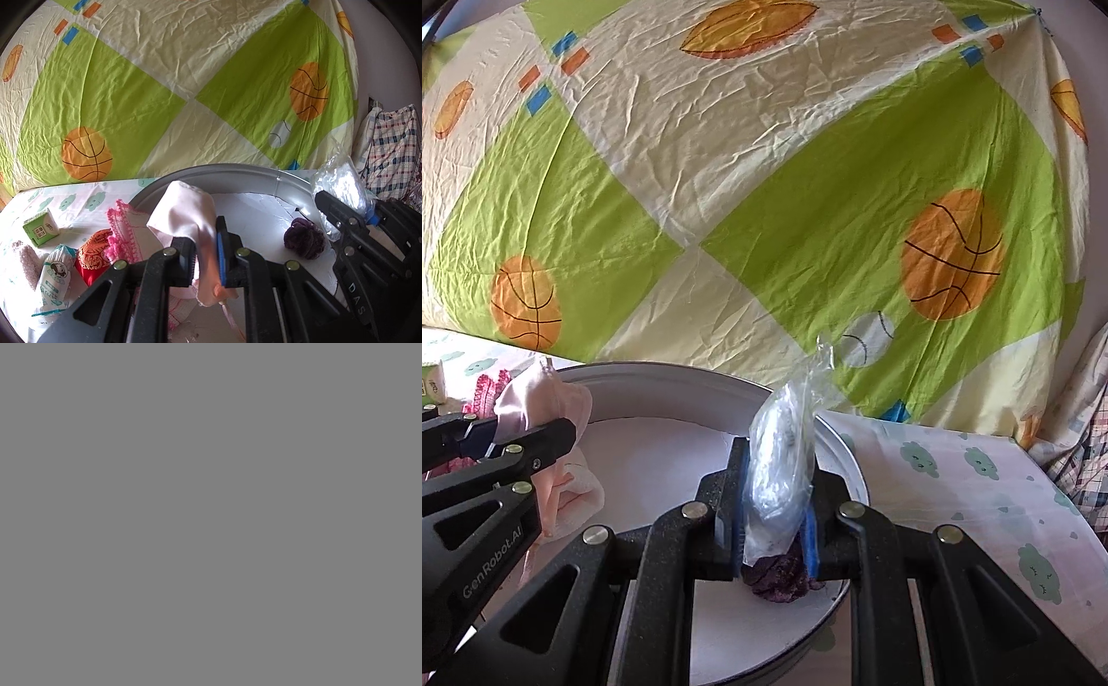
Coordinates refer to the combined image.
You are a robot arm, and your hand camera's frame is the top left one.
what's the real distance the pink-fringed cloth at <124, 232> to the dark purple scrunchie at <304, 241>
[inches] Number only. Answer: 7.7
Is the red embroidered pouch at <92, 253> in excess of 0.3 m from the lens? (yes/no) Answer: no
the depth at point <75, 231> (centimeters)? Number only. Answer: 20.3
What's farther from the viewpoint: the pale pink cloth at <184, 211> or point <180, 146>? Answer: point <180, 146>
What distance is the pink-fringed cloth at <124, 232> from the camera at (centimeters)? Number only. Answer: 12.4
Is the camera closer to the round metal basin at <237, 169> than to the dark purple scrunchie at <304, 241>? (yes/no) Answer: no
